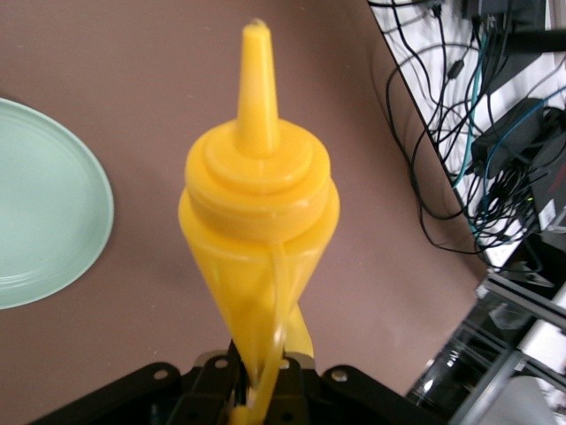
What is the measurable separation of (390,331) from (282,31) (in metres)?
0.612

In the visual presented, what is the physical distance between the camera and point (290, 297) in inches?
3.98

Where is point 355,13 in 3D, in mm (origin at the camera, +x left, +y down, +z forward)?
(-91, -258, 439)

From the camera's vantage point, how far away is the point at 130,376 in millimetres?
109

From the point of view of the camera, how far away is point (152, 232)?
40.1 cm

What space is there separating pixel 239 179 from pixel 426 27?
532 mm

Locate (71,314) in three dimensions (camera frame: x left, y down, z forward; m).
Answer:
(0.243, 0.115, 0.385)

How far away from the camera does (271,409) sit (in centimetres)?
8.8

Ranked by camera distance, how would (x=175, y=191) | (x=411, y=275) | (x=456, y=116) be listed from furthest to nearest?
1. (x=411, y=275)
2. (x=456, y=116)
3. (x=175, y=191)

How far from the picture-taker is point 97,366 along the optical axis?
42.1 cm

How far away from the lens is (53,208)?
13.30 inches

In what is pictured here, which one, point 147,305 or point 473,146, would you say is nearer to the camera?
point 147,305

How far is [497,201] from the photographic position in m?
0.723

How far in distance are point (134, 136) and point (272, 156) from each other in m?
0.314

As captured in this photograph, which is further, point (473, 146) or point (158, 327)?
point (473, 146)

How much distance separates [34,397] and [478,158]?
776mm

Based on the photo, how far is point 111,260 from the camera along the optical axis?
1.274ft
